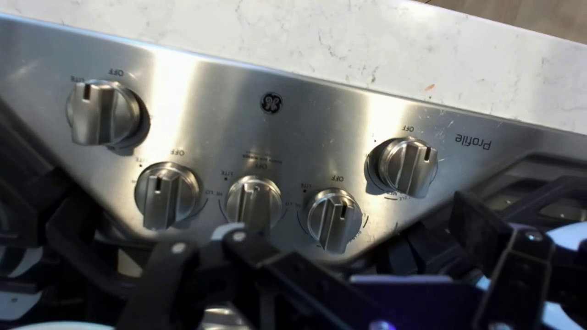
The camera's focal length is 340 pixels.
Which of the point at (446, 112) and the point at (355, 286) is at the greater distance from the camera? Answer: the point at (446, 112)
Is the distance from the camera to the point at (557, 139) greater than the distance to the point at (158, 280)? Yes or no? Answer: yes
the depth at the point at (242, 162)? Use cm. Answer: 25.7 cm
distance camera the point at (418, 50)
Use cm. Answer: 26.4 cm
